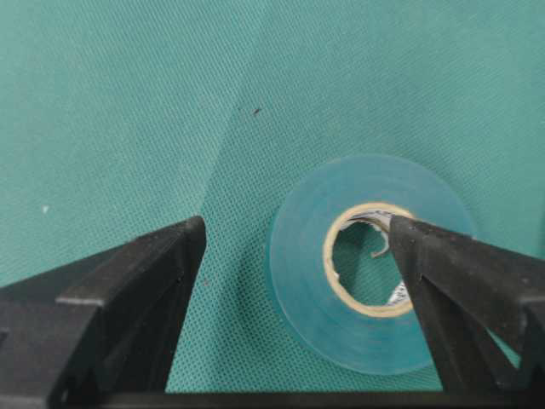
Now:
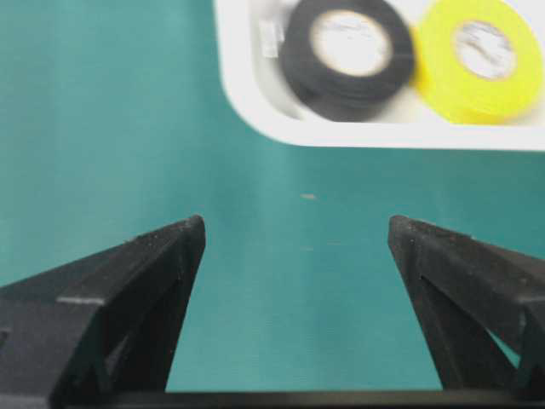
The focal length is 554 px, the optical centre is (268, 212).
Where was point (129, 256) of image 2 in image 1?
on the gripper
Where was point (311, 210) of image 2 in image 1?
out of view
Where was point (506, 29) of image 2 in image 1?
out of view
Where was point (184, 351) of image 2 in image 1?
out of view
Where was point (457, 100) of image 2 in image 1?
out of view
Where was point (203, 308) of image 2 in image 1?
out of view
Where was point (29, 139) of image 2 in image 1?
out of view
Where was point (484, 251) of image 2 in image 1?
on the gripper
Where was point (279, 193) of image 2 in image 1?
out of view
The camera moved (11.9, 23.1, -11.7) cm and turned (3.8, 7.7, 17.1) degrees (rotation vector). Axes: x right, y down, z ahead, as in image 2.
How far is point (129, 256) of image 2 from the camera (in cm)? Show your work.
Match in image 1: it moves with the camera, so can't triangulate
Depth ≈ 11.4 cm
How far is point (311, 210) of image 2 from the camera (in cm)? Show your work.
Match in image 1: out of view, so can't triangulate
Depth ≈ 26.8 cm
